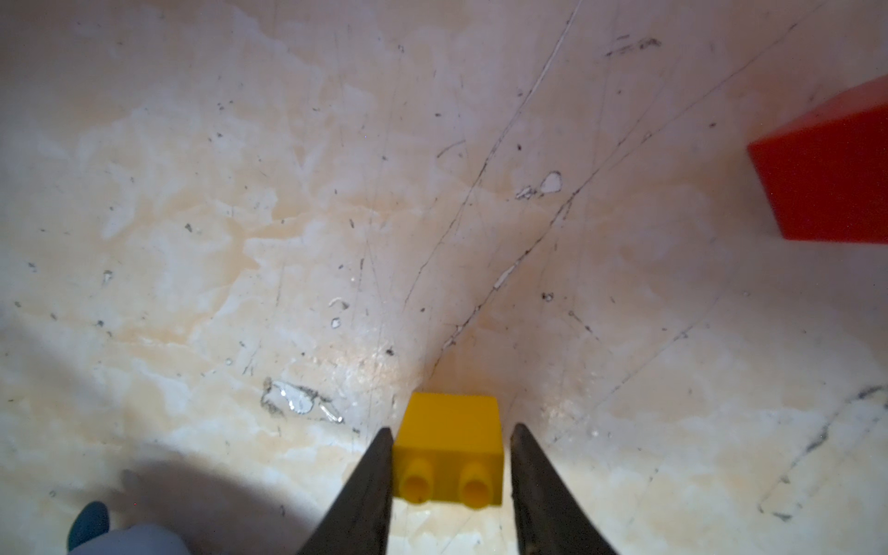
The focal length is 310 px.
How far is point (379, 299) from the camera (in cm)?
11.3
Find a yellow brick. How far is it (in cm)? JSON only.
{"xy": [448, 444], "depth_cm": 8.8}
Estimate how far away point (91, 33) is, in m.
0.109
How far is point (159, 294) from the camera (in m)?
0.119
